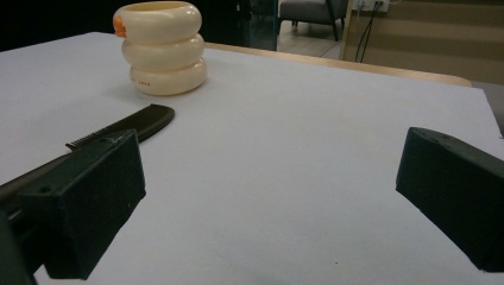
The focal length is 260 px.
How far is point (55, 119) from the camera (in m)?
0.289
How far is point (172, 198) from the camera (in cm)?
18.8
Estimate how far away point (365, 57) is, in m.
1.442
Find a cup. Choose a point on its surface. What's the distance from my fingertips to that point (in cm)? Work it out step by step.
Where the fingertips would meet: pixel (272, 157), depth ≈ 11.2 cm
Cup: pixel (162, 48), depth ≈ 29.6 cm
Forward = object depth − fingertip depth = 29.6 − 11.2 = 18.4 cm
Right of the fingertips ≈ -11.2 cm
Down from the fingertips ≈ -11.5 cm
Distance = √(forward² + right² + down²) = √(18.4² + (-11.2)² + (-11.5)²) = 24.4 cm
